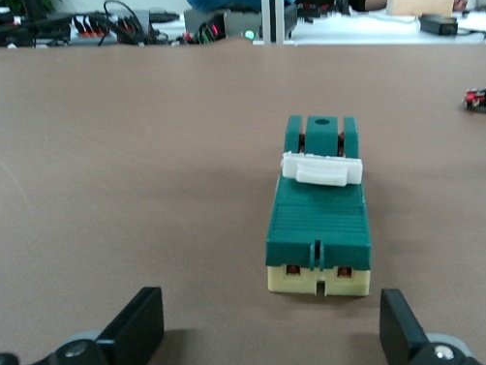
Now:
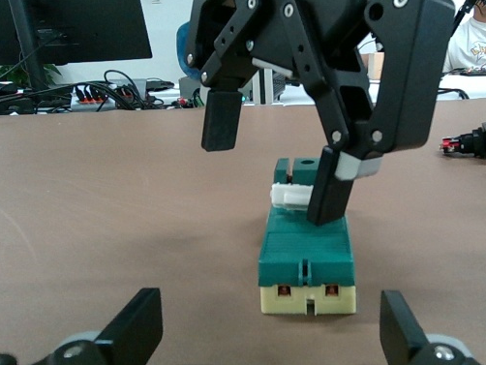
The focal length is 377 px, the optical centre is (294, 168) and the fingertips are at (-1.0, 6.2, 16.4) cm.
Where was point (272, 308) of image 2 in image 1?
[280, 286]
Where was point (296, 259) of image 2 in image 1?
[308, 240]
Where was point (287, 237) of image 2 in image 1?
[298, 211]
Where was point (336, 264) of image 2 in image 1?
[351, 248]
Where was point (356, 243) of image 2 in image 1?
[371, 213]
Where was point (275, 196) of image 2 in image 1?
[287, 168]
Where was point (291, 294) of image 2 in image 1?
[301, 274]
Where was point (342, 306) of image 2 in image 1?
[354, 288]
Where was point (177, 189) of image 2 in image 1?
[181, 140]
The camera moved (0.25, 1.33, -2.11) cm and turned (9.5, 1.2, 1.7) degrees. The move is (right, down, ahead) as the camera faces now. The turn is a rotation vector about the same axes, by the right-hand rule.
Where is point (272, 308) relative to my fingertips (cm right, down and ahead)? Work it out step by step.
In image 1: (280, 286)
Lens distortion: small
Without the rotation = (280, 286) rotated by (-9.5, -1.2, -1.7) degrees = (276, 360)
Shift in y = 360 − 308 = 52 px
Pixels from centre = 360 − 168 = 192 px
Depth = (focal length × move down − pixels from centre × move ahead) / shift = (377 × 1.33 − 192 × (-2.11)) / 52 = (501.41 − (-405.12)) / 52 = 906.53 / 52 = 17.4 cm
Right of the camera = (x − centre x) × depth / focal length = (272 − 294) × 17.4 / 377 = -1.0 cm
Down from the camera = (y − centre y) × depth / focal length = (308 − 168) × 17.4 / 377 = 6.5 cm
Offset = (right, down, depth) − fingertips = (-1.0, 6.5, 17.4) − (-1.0, 6.2, 16.4) = (0.0, 0.3, 1.0) cm
Between the fingers? maybe
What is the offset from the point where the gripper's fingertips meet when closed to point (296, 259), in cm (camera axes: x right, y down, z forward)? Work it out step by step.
In image 1: (308, 240)
Lens distortion: small
Without the rotation = (308, 240) rotated by (-9.5, -1.2, -1.7) degrees = (304, 307)
Shift in y = 307 − 259 = 48 px
Pixels from centre = 307 − 168 = 139 px
Depth = (focal length × move down − pixels from centre × move ahead) / shift = (377 × 1.33 − 139 × (-2.11)) / 48 = (501.41 − (-293.29)) / 48 = 794.7 / 48 = 16.6 cm
Right of the camera = (x − centre x) × depth / focal length = (296 − 294) × 16.6 / 377 = 0.1 cm
Down from the camera = (y − centre y) × depth / focal length = (259 − 168) × 16.6 / 377 = 4.0 cm
Offset = (right, down, depth) − fingertips = (0.1, 4.0, 16.6) − (-1.0, 6.2, 16.4) = (1.1, -2.2, 0.2) cm
Between the fingers? no
